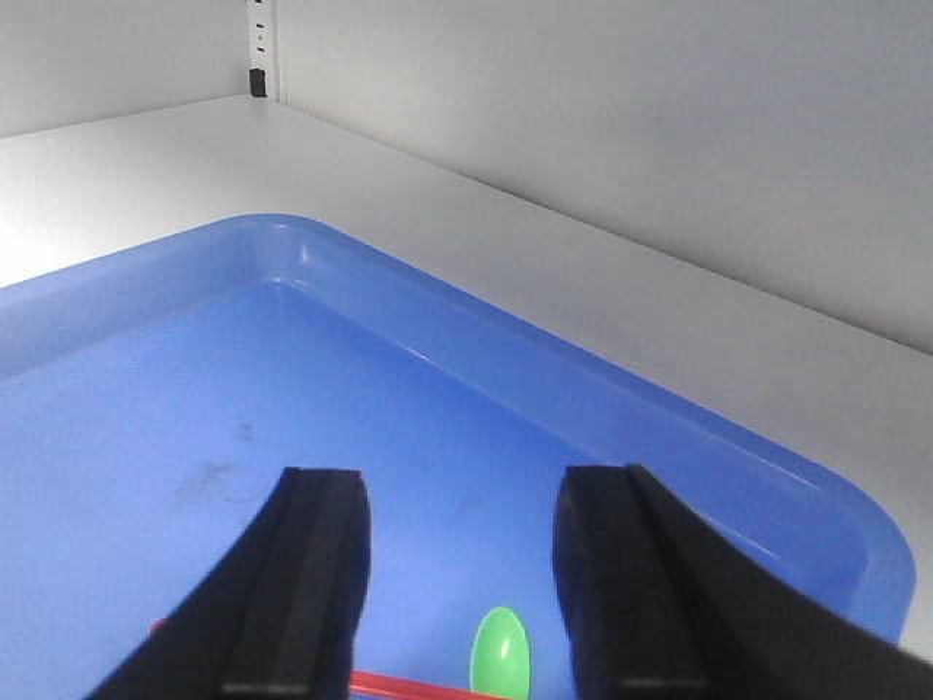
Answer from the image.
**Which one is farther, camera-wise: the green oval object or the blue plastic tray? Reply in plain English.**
In this photo, of the green oval object and the blue plastic tray, the more distant one is the blue plastic tray.

